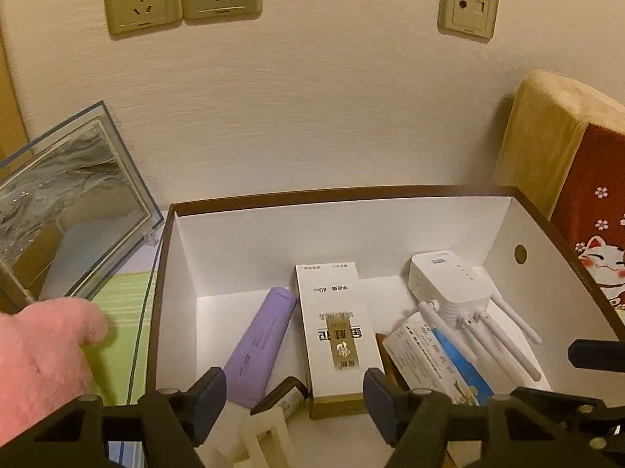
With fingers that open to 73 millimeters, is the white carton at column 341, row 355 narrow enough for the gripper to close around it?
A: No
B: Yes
B
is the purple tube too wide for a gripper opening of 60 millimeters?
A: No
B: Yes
A
